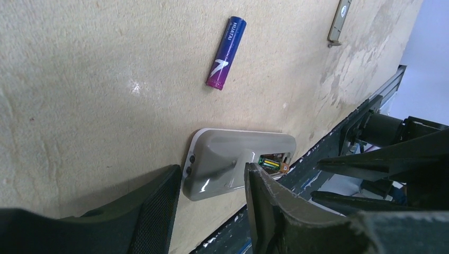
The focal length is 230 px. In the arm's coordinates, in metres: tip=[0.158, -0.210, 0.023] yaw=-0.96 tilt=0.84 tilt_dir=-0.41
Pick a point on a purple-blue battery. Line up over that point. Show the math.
Purple-blue battery: pixel (236, 26)
Spot straight below the gripper: (212, 163)
Error right in the picture: about 0.023 m
Error up in the picture: about 0.083 m
Picture right, in the arm's axes = (cos(yaw), sin(yaw)) = (cos(-0.96), sin(-0.96)) = (0.574, -0.819)
Picture up, in the arm's axes = (-sin(yaw), cos(yaw)) = (0.819, 0.574)
Move = error right * picture right + error up * picture up = 0.023 * (0.574, -0.819) + 0.083 * (0.819, 0.574) = (0.081, 0.029) m
Target = tip + move = (0.158, -0.210) + (0.081, 0.029) = (0.239, -0.181) m
Length of the move = sqrt(0.081^2 + 0.029^2) = 0.086 m
Lined up before the move (within 0.02 m)? 0.086 >= 0.02, so no
